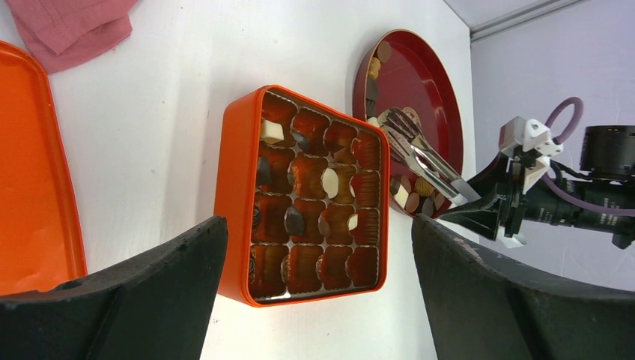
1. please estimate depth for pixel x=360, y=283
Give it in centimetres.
The depth is 34.1 cm.
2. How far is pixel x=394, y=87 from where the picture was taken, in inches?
I'd estimate 19.9 in.
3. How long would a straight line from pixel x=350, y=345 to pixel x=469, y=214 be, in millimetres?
I get 232 mm.
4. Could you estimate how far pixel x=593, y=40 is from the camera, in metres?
I'd estimate 0.670 m.
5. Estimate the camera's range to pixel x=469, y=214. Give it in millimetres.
About 439 mm from the camera.
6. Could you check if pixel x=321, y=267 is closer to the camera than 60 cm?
Yes
